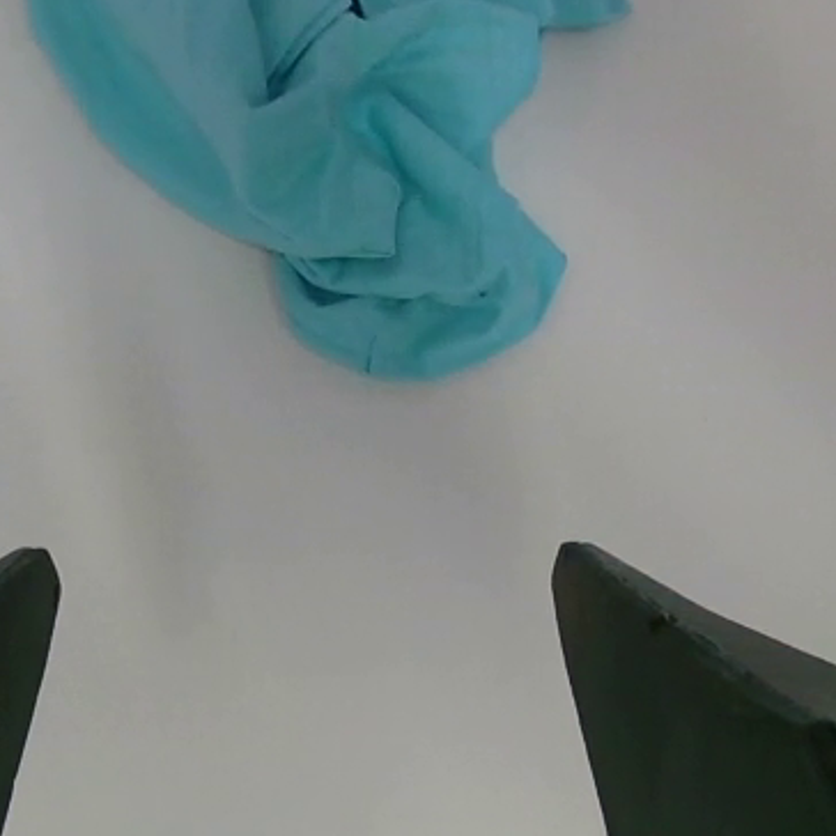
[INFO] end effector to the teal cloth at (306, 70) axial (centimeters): 23.6
